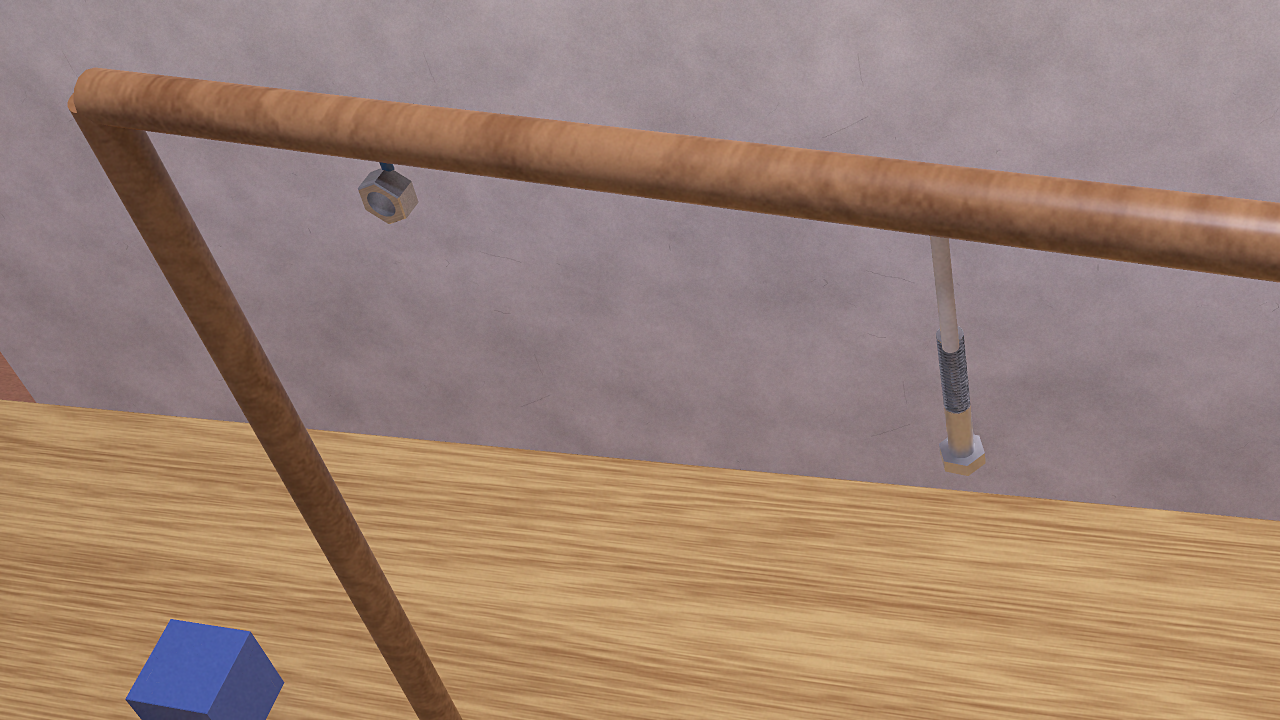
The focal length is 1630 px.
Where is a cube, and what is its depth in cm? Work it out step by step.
Location: (205, 676)
Endpoints: (142, 669), (275, 669)
Apparent span = 275 - 142 = 133 px
Physical span ≈ 5.6 cm
Distance from the camera = focal length * physical span / apparent span = 1630 * 5.6 / 133 = 68.6 cm
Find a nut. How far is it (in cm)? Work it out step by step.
Location: (388, 195)
Endpoints: (364, 180), (412, 210)
Apparent span = sqrt((412 - 364)^2 + (210 - 180)^2) = 57 px
Physical span ≈ 1.1 cm
Distance from the camera = focal length * physical span / apparent span = 1630 * 1.1 / 57 = 31.5 cm
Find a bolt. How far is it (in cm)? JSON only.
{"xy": [958, 416], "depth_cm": 29.9}
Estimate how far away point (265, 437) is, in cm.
40.6
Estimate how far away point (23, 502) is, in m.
0.837
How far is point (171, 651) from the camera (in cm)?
69.5
